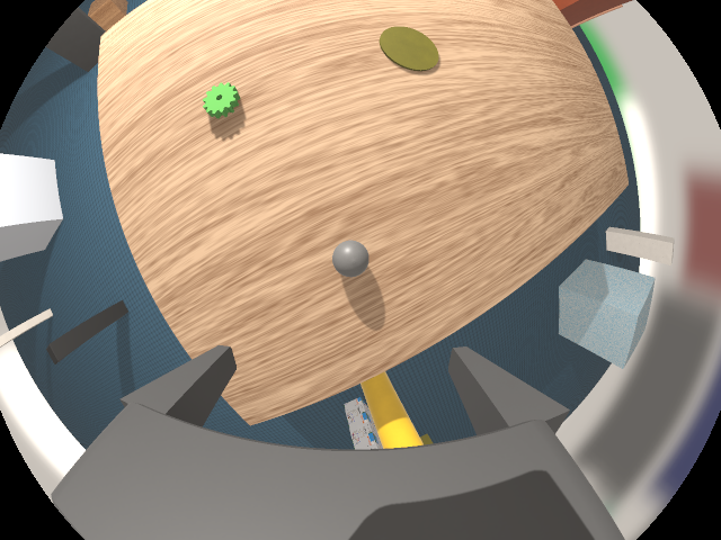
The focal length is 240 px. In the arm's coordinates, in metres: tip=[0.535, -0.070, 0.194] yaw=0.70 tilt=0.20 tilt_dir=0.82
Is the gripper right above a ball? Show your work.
Ball: at (350, 259)
Where the gripper would land: (319, 269)
Gap right in the image ≈ 0.032 m
Gap up in the image ≈ 0.018 m
Image right, in the arm's axes = (cos(yaw), sin(yaw)) = (cos(0.70), sin(0.70)) = (0.765, 0.644)
Image up, in the arm's axes = (-sin(yaw), cos(yaw)) = (-0.644, 0.765)
Move = gap right × image right + gap up × image up = 0.032 × (0.765, 0.644) + 0.018 × (-0.644, 0.765) = (0.013, 0.034) m
New position = tip + move = (0.535, -0.070) + (0.013, 0.034) = (0.548, -0.036) m
Distance to move = √(0.013² + 0.034²) = 0.036 m
Lined up (within 0.02 m)? 0.036 ≥ 0.02, so no
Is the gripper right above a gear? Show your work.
Gear: at (221, 100)
Where the gripper would land: (319, 269)
Gap right in the image ≈ -0.123 m
Gap up in the image ≈ 0.222 m
Image right, in the arm's axes = (cos(yaw), sin(yaw)) = (cos(0.70), sin(0.70)) = (0.765, 0.644)
Image up, in the arm's axes = (-sin(yaw), cos(yaw)) = (-0.644, 0.765)
Move = gap right × image right + gap up × image up = -0.123 × (0.765, 0.644) + 0.222 × (-0.644, 0.765) = (-0.237, 0.091) m
New position = tip + move = (0.535, -0.070) + (-0.237, 0.091) = (0.298, 0.021) m
Distance to move = √((-0.237)² + 0.091²) = 0.254 m
Lined up (within 0.02 m)? 0.254 ≥ 0.02, so no
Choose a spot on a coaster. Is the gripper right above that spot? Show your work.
Coaster: at (409, 48)
Where the gripper would land: (319, 269)
Gap right in the image ≈ 0.129 m
Gap up in the image ≈ 0.331 m
Image right, in the arm's axes = (cos(yaw), sin(yaw)) = (cos(0.70), sin(0.70)) = (0.765, 0.644)
Image up, in the arm's axes = (-sin(yaw), cos(yaw)) = (-0.644, 0.765)
Move = gap right × image right + gap up × image up = 0.129 × (0.765, 0.644) + 0.331 × (-0.644, 0.765) = (-0.114, 0.336) m
New position = tip + move = (0.535, -0.070) + (-0.114, 0.336) = (0.421, 0.266) m
Distance to move = √((-0.114)² + 0.336²) = 0.355 m
Lined up (within 0.02 m)? 0.355 ≥ 0.02, so no
